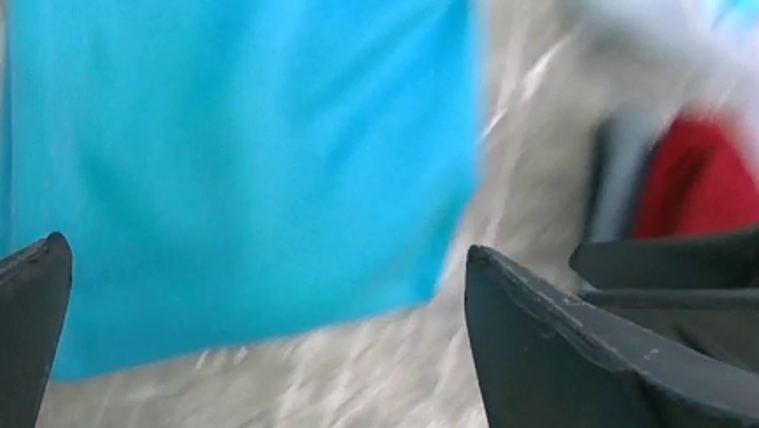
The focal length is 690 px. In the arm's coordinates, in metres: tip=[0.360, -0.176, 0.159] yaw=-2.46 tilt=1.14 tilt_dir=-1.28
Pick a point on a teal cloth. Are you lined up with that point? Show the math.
Teal cloth: at (242, 92)
Spot straight below the gripper: (43, 253)
Offset right in the picture ≈ 0.071 m
Offset up in the picture ≈ 0.069 m
Picture right, in the arm's axes = (cos(yaw), sin(yaw)) = (cos(-2.46), sin(-2.46)) = (-0.777, -0.630)
Picture up, in the arm's axes = (-sin(yaw), cos(yaw)) = (0.630, -0.777)
Move = offset right × picture right + offset up × picture up = 0.071 × (-0.777, -0.630) + 0.069 × (0.630, -0.777) = (-0.012, -0.098) m
New position = tip + move = (0.360, -0.176) + (-0.012, -0.098) = (0.348, -0.274) m
Distance to move = √((-0.012)² + (-0.098)²) = 0.099 m
Lined up (within 0.02 m)? 0.099 ≥ 0.02, so no
